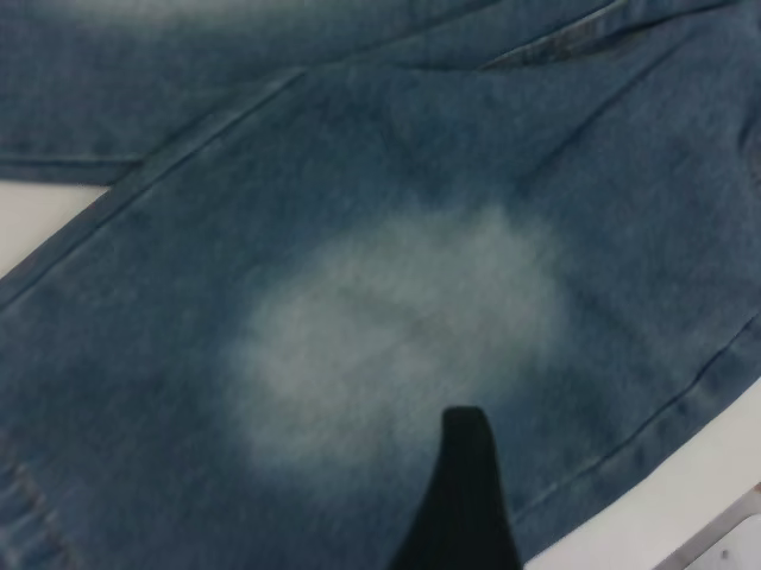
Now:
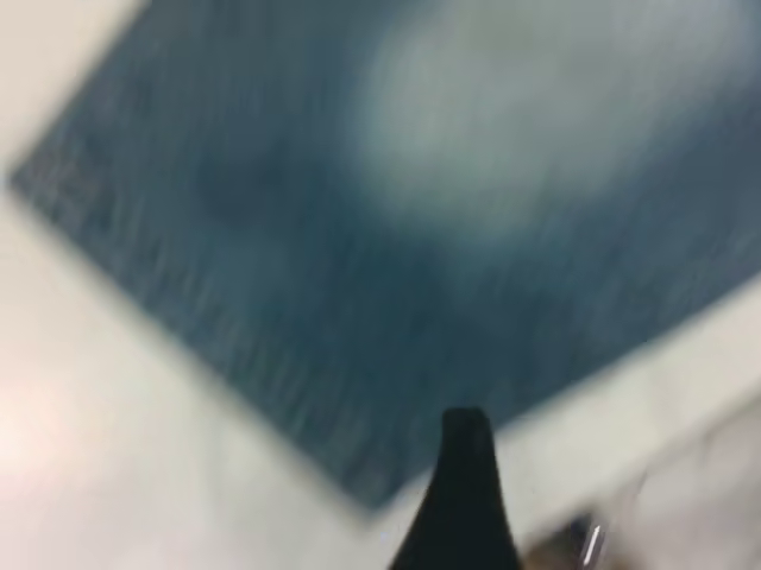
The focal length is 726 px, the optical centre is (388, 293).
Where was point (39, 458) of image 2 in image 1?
out of view
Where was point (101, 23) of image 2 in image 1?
[35, 227]
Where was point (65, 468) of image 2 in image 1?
out of view
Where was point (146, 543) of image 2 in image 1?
out of view
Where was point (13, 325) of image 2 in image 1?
out of view
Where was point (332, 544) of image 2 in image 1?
out of view
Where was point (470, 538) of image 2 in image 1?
on the gripper
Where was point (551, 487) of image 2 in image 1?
out of view
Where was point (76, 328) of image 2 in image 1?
out of view
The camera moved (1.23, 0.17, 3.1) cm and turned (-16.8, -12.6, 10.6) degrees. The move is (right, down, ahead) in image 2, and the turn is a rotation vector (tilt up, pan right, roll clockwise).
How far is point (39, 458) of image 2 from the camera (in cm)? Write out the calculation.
Match in image 1: out of view, so can't triangulate
Estimated depth ≈ 21.1 cm
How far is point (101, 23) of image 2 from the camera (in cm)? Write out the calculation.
Match in image 1: (35, 227)
Lens distortion: small
With the camera's turn undone = (35, 227) rotated by (16.8, 12.6, -10.6) degrees = (177, 68)
Disparity in x = 177 - 101 = 76 px
Pixels from centre = 177 - 388 = -211 px
Depth = (focal length × move right - pixels from centre × move ahead) / disparity = (726 × 1.23 - (-211) × 3.1) / 76 = (892.98 - (-654.1)) / 76 = 1547.08 / 76 = 20.4 cm
